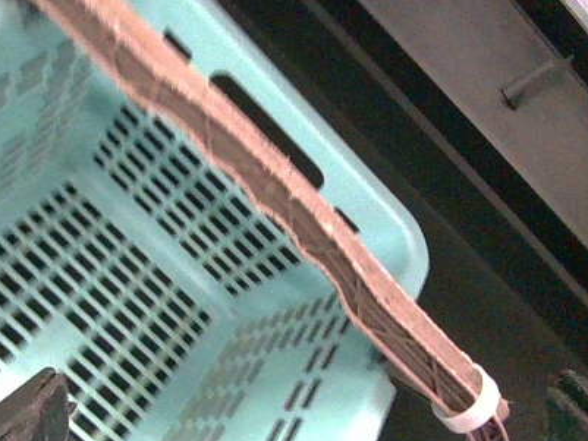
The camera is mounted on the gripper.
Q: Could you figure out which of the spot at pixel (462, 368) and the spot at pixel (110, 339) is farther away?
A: spot at pixel (110, 339)
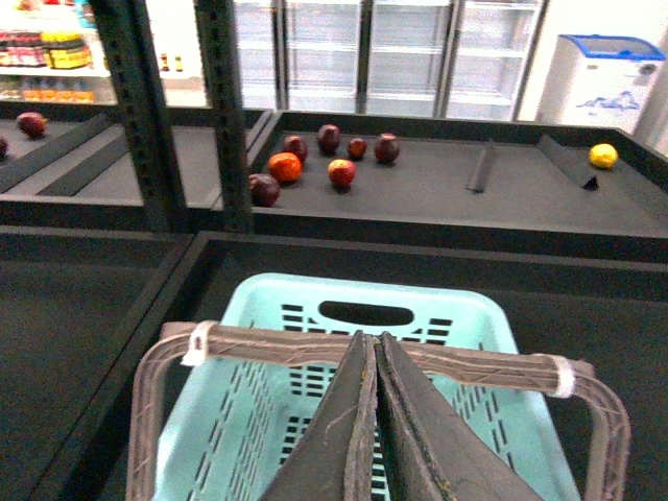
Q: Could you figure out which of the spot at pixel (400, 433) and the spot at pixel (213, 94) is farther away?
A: spot at pixel (213, 94)
